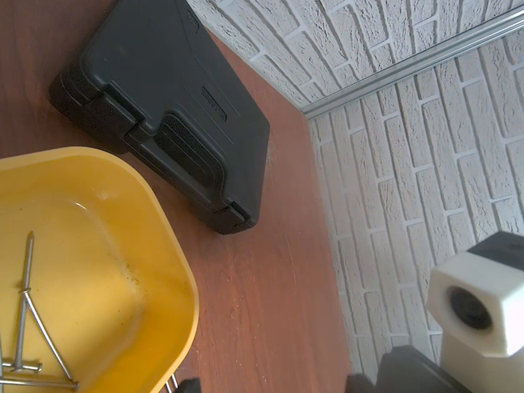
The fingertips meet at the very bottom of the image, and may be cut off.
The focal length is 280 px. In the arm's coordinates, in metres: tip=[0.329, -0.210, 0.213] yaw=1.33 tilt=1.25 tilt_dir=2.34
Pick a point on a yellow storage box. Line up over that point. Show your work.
Yellow storage box: at (122, 227)
Going straight down, the gripper lands at: (25, 382)
Gap right in the image ~ 0.028 m
Gap up in the image ~ 0.113 m
Image right, in the arm's axes = (cos(yaw), sin(yaw)) = (cos(1.33), sin(1.33)) = (0.238, 0.971)
Image up, in the arm's axes = (-sin(yaw), cos(yaw)) = (-0.971, 0.238)
Move = gap right * image right + gap up * image up = 0.028 * (0.238, 0.971) + 0.113 * (-0.971, 0.238) = (-0.103, 0.054) m
Target = tip + move = (0.329, -0.210) + (-0.103, 0.054) = (0.226, -0.156) m
Distance to move = sqrt((-0.103)**2 + 0.054**2) = 0.116 m
Lined up to begin with (within 0.02 m)? 0.116 >= 0.02, so no
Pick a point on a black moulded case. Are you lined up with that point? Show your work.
Black moulded case: at (166, 86)
Going straight down, the gripper lands at: (25, 382)
Gap right in the image ~ 0.012 m
Gap up in the image ~ 0.233 m
Image right, in the arm's axes = (cos(yaw), sin(yaw)) = (cos(1.33), sin(1.33)) = (0.238, 0.971)
Image up, in the arm's axes = (-sin(yaw), cos(yaw)) = (-0.971, 0.238)
Move = gap right * image right + gap up * image up = 0.012 * (0.238, 0.971) + 0.233 * (-0.971, 0.238) = (-0.223, 0.067) m
Target = tip + move = (0.329, -0.210) + (-0.223, 0.067) = (0.106, -0.143) m
Distance to move = sqrt((-0.223)**2 + 0.067**2) = 0.233 m
Lined up (within 0.02 m)? 0.233 >= 0.02, so no
